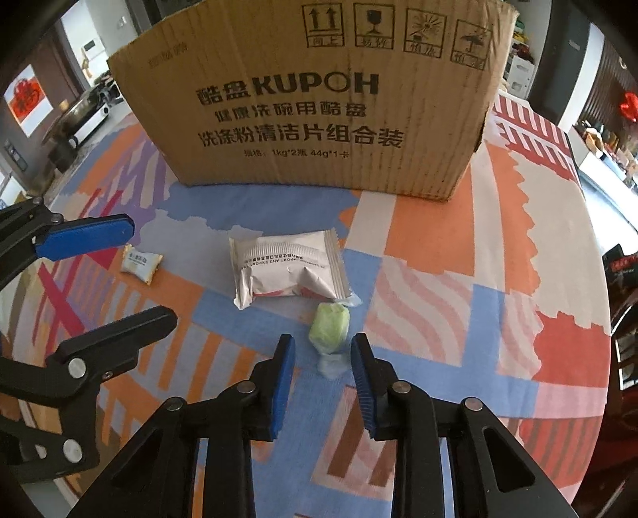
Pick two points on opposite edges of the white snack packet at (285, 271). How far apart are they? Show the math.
Physical span ≈ 6.1 cm
Opposite edges: (234, 275), (344, 267)
Span in pixels = sqrt((344 - 234)^2 + (275 - 267)^2) = 110 px
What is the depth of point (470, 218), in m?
0.15
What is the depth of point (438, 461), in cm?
4.4
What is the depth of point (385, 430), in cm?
6.5
